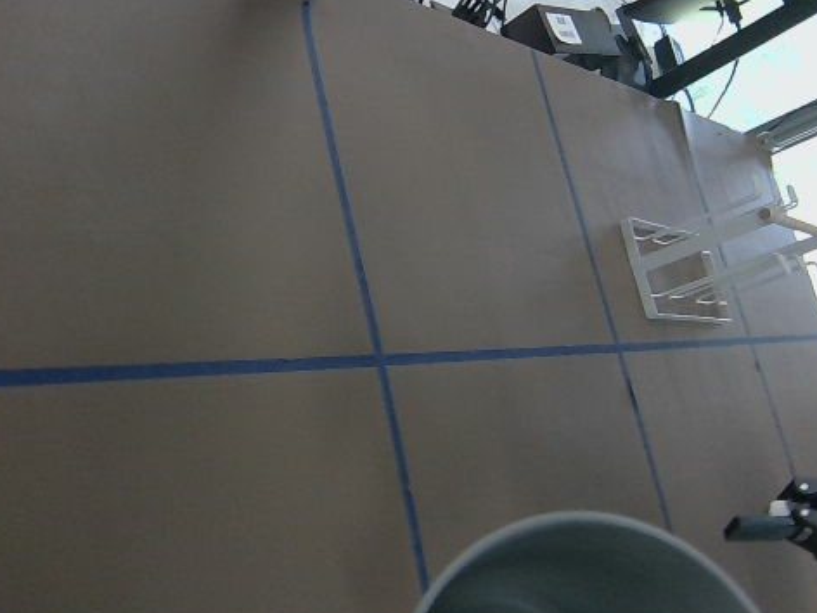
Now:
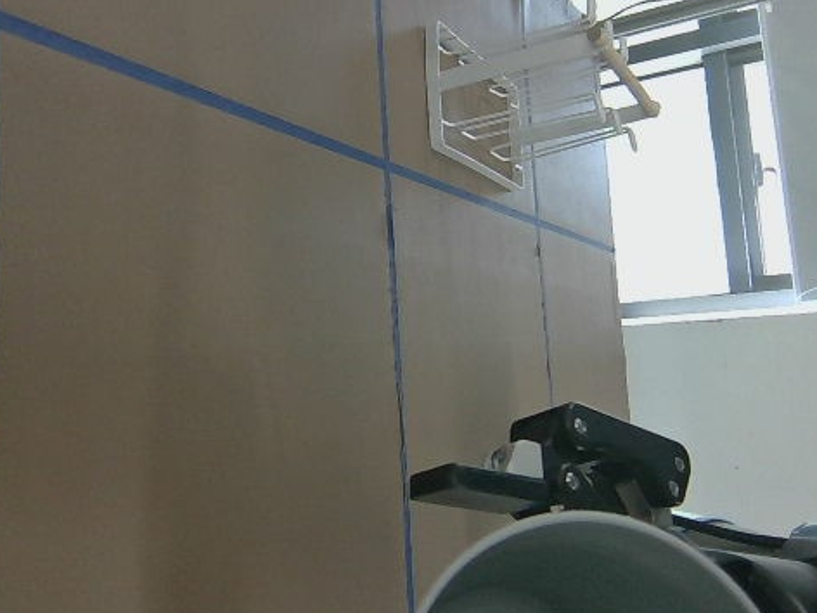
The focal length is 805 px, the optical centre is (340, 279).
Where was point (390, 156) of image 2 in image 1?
[618, 339]
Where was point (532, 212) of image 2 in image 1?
[743, 334]
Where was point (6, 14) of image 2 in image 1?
[388, 354]
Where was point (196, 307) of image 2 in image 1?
[522, 502]
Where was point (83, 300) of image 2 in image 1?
[463, 518]
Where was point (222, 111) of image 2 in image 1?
[506, 358]
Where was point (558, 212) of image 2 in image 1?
[766, 323]
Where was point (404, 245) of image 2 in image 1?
[645, 405]
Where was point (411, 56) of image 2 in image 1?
[614, 252]
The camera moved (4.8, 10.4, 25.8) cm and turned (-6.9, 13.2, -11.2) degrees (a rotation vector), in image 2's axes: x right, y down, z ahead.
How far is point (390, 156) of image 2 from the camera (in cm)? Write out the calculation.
Match in image 1: (618, 339)
Lens distortion: small
Corrected for the turn = (618, 339) rotated by (6.9, -13.2, 11.2) degrees = (416, 274)
Shift in y = 274 − 156 = 118 px
Pixels from centre = 274 − 279 = -5 px
Depth = (focal length × move down − pixels from centre × move ahead) ÷ shift = (805 × 10.4 − (-5) × 25.8) ÷ 118 = (8372 − (-129)) ÷ 118 = 8501 ÷ 118 = 72.0 cm
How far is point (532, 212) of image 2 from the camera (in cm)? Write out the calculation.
Match in image 1: (743, 334)
Lens distortion: small
Corrected for the turn = (743, 334) rotated by (6.9, -13.2, 11.2) degrees = (524, 290)
Shift in y = 290 − 212 = 78 px
Pixels from centre = 290 − 279 = 11 px
Depth = (focal length × move down − pixels from centre × move ahead) ÷ shift = (805 × 10.4 − 11 × 25.8) ÷ 78 = (8372 − 283.8) ÷ 78 = 8088.2 ÷ 78 = 103.7 cm
